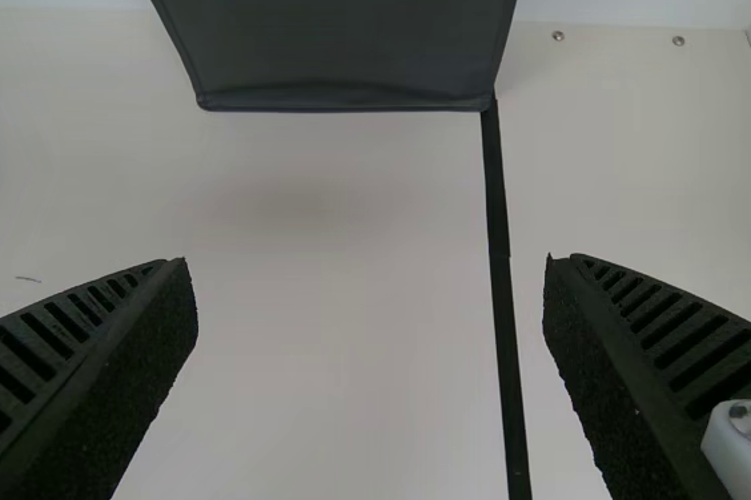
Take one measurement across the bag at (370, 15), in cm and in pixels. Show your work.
True size ≈ 28.8 cm
Endpoints: (160, 15), (510, 15)
Apparent size = 510 − 160 = 350 px
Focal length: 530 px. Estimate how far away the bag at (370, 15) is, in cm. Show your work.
Depth = focal length × true size / apparent size = 530 × 28.8 / 350 = 43.6 cm
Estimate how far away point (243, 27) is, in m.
0.430
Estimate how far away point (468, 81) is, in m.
0.505
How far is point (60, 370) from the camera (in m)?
0.076
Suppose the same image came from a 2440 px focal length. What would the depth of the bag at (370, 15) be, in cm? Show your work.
Depth = focal length × true size / apparent size = 2440 × 28.8 / 350 = 200.8 cm
